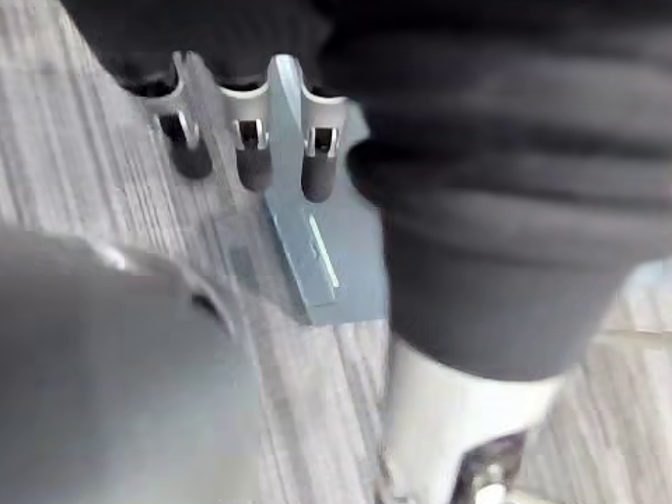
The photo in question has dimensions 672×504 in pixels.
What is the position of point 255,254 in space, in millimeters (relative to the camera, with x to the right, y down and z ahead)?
(-119, 3, 614)

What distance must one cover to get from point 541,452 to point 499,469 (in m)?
0.813

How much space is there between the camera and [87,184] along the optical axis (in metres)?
0.534

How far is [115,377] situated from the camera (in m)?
0.088

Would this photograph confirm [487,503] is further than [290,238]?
No

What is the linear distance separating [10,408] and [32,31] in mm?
660

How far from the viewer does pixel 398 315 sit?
69 millimetres

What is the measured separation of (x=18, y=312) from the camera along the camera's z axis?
5.3 cm

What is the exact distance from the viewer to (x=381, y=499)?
106 millimetres

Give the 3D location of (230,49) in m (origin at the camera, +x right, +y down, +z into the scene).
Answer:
(-0.017, -0.032, 0.067)

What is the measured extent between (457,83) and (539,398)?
55 mm

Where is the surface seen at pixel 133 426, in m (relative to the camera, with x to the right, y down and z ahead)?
(-0.043, 0.037, 0.087)

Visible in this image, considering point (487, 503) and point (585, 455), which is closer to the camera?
point (487, 503)

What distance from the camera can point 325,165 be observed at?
17.3 centimetres

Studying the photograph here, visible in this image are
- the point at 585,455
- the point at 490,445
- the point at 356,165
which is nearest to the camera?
the point at 356,165

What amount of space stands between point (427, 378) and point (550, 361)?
0.76 inches

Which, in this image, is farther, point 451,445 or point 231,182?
point 231,182

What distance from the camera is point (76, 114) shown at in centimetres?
54.2

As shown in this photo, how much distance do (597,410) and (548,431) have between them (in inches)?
5.30

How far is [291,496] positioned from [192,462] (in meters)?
0.538

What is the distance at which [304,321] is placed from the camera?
62.8 centimetres

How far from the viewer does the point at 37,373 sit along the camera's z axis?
0.069 meters

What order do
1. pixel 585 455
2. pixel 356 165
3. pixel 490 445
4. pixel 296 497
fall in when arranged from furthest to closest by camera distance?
pixel 585 455
pixel 296 497
pixel 490 445
pixel 356 165
